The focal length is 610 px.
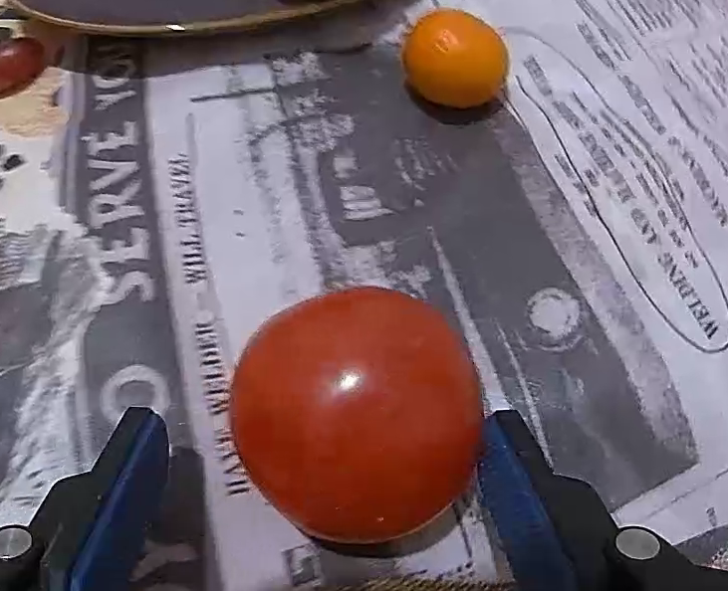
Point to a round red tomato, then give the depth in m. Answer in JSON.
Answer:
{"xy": [358, 411], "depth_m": 0.102}

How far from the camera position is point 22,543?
72 mm

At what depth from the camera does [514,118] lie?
0.185 m

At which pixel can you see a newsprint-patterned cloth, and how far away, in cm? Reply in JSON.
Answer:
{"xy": [686, 172], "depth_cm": 17.1}

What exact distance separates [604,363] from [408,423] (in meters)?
0.063

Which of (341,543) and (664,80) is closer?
(341,543)

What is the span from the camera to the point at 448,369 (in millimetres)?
110

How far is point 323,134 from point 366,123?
1.4 centimetres

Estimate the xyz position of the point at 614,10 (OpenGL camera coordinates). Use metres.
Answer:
(0.102, 0.111, -0.211)

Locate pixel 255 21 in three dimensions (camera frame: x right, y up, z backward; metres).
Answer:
(-0.034, 0.087, -0.180)

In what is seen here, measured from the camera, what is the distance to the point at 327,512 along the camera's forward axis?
0.342 ft

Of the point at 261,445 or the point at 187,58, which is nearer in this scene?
the point at 261,445

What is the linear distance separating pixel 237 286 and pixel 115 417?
0.045 metres

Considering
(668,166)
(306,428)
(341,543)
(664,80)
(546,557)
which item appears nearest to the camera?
(546,557)

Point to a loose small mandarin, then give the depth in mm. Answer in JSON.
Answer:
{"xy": [454, 58], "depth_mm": 174}

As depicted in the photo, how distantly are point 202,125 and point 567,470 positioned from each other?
0.464ft

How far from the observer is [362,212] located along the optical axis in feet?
0.549

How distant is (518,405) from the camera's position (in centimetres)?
13.8

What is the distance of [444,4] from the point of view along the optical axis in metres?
0.218

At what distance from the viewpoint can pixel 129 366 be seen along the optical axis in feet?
0.459
